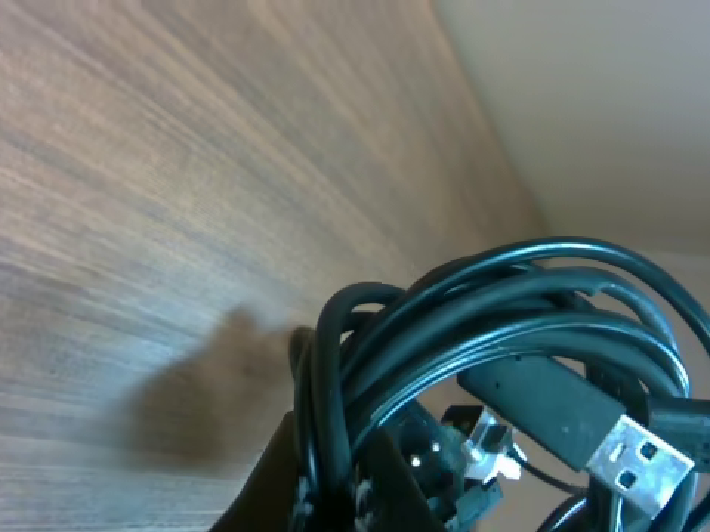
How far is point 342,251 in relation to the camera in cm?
42.5

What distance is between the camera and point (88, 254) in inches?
9.75

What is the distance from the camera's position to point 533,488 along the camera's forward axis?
2.522ft

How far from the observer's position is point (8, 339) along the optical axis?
0.22 meters

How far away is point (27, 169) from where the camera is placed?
0.22 meters

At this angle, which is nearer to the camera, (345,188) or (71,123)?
(71,123)

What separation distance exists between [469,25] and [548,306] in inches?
19.45

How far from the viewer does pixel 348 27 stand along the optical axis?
0.39 metres

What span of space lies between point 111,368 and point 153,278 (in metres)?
0.06

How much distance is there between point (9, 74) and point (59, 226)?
0.07 m

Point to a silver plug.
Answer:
(645, 457)

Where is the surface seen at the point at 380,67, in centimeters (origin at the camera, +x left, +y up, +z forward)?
(-2.3, 18.0, 43.5)

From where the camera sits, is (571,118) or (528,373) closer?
(528,373)

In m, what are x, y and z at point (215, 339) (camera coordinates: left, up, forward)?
(0.095, -0.050, 0.323)

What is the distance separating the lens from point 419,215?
0.52 metres

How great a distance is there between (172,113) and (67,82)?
0.06 meters

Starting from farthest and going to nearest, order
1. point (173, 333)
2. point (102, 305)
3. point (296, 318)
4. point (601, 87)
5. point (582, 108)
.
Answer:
point (582, 108) > point (601, 87) > point (296, 318) > point (173, 333) > point (102, 305)

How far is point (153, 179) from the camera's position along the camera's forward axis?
273mm
